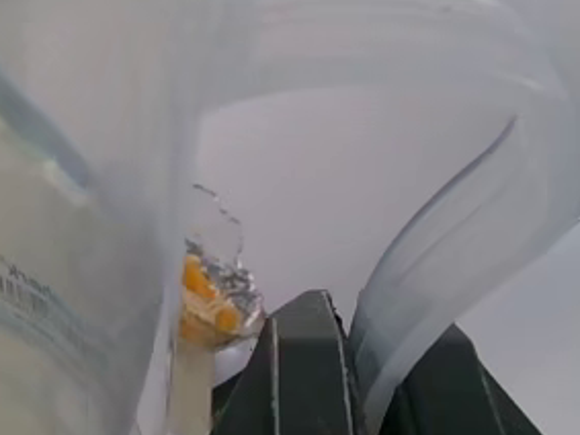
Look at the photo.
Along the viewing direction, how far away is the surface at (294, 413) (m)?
Approx. 0.069 meters.

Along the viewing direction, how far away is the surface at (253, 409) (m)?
Approx. 0.071 meters.

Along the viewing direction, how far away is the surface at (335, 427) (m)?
Approx. 0.068 meters.

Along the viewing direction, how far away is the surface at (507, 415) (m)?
Approx. 0.071 meters.

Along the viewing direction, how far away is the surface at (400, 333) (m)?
Approx. 0.077 meters.

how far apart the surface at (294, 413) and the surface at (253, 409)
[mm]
Approx. 4 millimeters.

